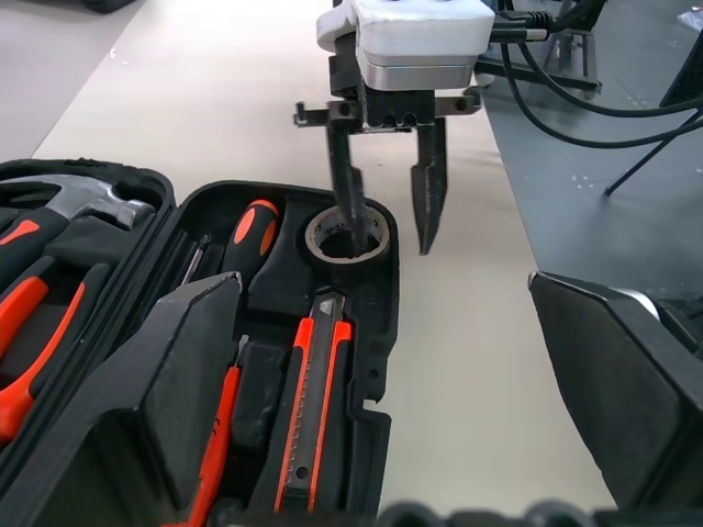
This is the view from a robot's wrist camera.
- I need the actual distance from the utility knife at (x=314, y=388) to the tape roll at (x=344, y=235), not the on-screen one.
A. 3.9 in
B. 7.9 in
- A
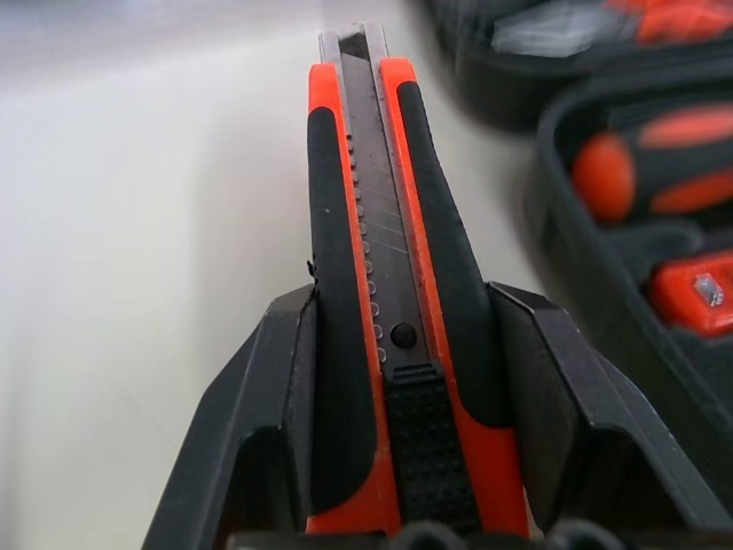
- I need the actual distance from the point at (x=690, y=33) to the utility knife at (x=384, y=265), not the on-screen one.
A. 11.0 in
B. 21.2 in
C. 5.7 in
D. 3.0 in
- C
